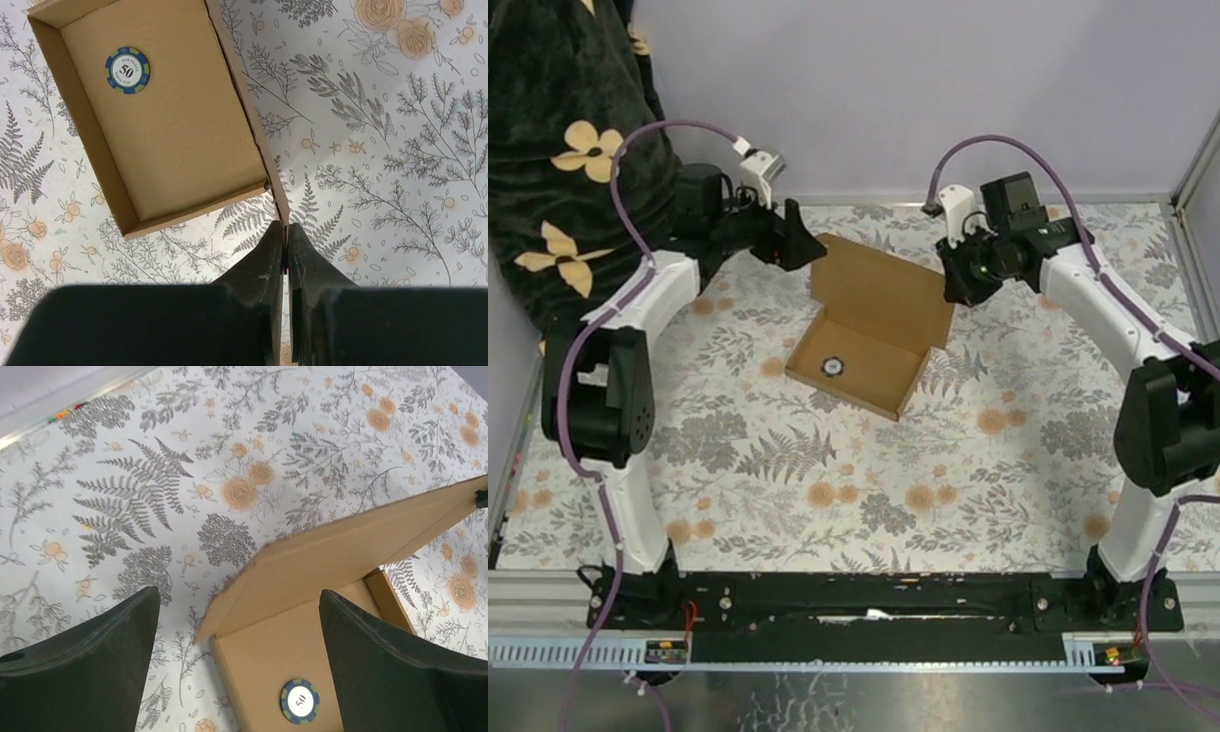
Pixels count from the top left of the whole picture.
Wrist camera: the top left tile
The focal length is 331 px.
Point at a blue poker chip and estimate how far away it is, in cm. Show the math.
Pixel: (127, 70)
Endpoints: (127, 46), (127, 93)
Apparent size = 93 - 46 = 47 px
True size ≈ 4.0 cm
Distance from the camera = focal length * true size / apparent size = 331 * 4.0 / 47 = 28.2 cm
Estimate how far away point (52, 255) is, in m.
0.324
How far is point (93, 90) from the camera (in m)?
0.291
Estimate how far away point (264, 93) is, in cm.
28.7
